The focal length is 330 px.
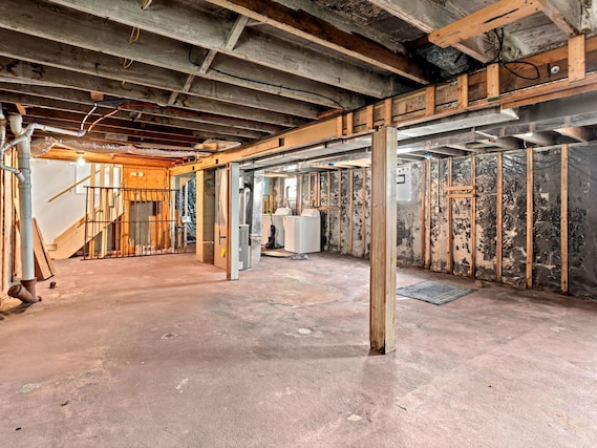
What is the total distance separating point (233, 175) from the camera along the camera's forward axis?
5.18 meters

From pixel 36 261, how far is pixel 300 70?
527 cm

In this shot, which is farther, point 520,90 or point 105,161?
point 105,161

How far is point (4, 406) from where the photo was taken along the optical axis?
1.86 m

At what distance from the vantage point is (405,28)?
2.06 meters

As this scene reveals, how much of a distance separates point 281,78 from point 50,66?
1659 mm

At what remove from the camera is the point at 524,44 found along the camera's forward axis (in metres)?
2.17

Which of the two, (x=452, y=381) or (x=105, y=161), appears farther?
(x=105, y=161)

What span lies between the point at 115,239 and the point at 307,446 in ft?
26.9

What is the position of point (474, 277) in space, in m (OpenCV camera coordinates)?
(2.88, 0.88, 5.51)

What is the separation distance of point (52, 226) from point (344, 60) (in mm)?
8024

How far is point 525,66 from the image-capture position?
2042mm

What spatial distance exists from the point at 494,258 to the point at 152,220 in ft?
25.0

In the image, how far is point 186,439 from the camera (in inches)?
64.1

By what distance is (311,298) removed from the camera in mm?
4240

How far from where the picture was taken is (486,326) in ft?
10.8

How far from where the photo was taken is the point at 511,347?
280 cm

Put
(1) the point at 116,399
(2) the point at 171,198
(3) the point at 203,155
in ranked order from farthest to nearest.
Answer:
(2) the point at 171,198 > (3) the point at 203,155 > (1) the point at 116,399

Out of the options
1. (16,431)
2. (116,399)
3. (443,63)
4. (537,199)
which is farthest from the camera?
(537,199)

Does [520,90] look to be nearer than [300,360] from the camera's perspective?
Yes

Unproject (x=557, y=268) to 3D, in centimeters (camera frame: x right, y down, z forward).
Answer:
(354, 60, 463)

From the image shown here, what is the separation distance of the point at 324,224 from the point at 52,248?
248 inches

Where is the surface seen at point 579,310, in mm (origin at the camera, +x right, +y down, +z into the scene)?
(3219, 985, 3885)
